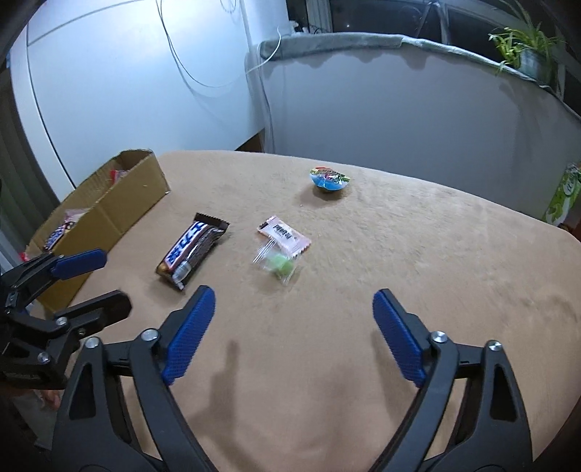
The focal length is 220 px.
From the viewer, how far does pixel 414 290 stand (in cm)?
14.4

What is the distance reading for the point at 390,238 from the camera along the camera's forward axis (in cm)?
18.1

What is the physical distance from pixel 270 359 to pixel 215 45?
690 mm

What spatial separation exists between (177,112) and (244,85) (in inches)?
10.94

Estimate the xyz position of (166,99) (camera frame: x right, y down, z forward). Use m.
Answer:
(-0.287, -0.297, 0.388)

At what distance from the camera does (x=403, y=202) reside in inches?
8.23

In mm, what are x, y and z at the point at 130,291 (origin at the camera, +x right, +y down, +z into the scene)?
(-158, 60, 171)

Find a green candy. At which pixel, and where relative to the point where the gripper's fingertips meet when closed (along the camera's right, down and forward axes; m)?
[278, 267], offset (-0.012, -0.007, 0.041)

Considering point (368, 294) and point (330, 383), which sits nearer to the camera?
point (330, 383)

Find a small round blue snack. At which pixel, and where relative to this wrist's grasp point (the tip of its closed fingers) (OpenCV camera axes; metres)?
(329, 180), offset (0.037, -0.086, 0.090)

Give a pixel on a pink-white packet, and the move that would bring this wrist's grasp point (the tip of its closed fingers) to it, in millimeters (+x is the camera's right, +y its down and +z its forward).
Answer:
[285,232], offset (-7, -34, 66)

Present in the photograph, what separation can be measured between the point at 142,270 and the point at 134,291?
25 mm

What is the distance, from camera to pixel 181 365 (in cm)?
6.5

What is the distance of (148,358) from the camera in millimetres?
54

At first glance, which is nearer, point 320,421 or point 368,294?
point 320,421

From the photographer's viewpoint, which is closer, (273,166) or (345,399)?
(345,399)

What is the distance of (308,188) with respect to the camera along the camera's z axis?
0.242m

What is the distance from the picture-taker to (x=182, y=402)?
10.3 cm

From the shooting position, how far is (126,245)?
218 mm

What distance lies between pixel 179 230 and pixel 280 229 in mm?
115
